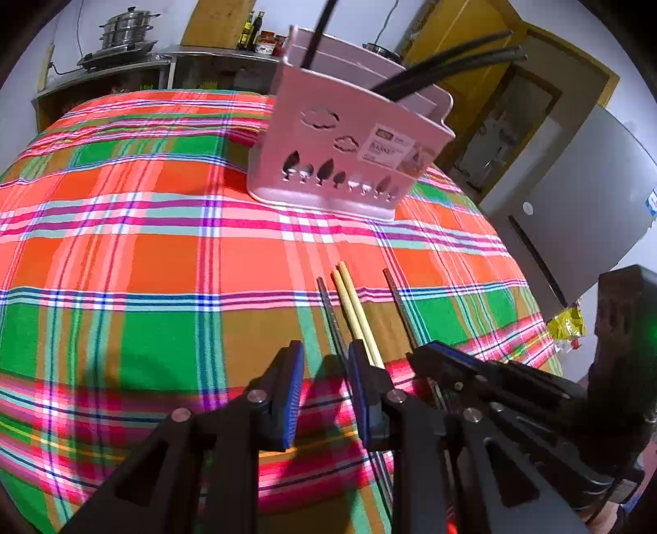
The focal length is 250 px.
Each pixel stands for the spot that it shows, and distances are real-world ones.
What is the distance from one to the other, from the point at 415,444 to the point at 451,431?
0.017 metres

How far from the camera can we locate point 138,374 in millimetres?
91

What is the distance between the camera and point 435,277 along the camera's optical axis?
0.213 m

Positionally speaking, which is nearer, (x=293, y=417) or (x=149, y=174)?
(x=293, y=417)

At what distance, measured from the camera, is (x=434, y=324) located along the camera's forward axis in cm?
17.9

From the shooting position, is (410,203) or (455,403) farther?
(410,203)

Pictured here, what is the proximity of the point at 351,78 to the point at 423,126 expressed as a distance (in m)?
0.068

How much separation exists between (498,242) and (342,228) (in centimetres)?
28.2

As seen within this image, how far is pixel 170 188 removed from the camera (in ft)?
0.510

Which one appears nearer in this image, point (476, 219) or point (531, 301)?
point (531, 301)

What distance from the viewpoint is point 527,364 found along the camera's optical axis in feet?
0.657

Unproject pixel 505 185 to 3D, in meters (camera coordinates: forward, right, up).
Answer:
(2.141, 2.023, 1.079)

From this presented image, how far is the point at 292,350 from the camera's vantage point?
0.110 meters

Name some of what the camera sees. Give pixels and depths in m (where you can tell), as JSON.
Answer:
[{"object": "thin dark chopstick", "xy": [328, 311], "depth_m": 0.152}, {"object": "steel pot", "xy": [125, 30]}, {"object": "worktop", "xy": [122, 255], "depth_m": 0.116}, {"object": "black utensils", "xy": [447, 57]}]

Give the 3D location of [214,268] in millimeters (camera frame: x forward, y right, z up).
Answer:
(139, -65, 8)

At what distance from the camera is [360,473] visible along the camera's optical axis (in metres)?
0.102

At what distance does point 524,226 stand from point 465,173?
2.876m

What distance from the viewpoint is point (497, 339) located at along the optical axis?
20.1cm
